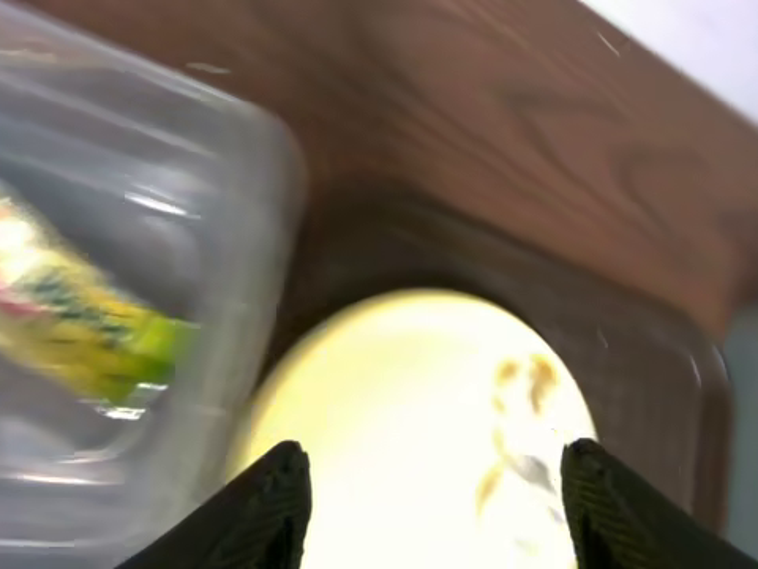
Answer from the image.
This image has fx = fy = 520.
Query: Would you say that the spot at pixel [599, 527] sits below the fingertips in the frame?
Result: yes
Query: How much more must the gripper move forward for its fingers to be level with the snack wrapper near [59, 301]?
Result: about 8.6 cm
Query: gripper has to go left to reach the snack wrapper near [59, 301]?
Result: yes
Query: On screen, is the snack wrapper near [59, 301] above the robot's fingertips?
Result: yes
